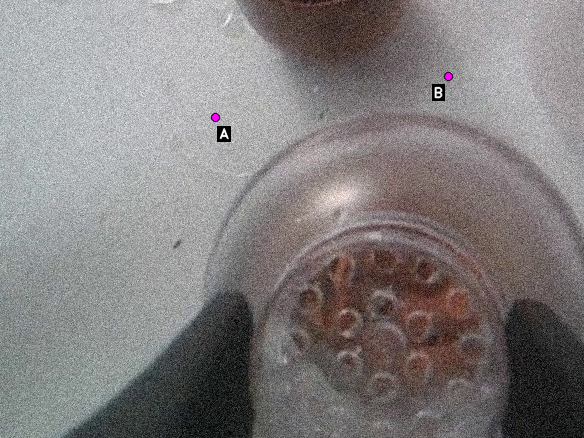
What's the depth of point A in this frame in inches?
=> 13.0
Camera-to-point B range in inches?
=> 12.6
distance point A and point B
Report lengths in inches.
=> 4.0
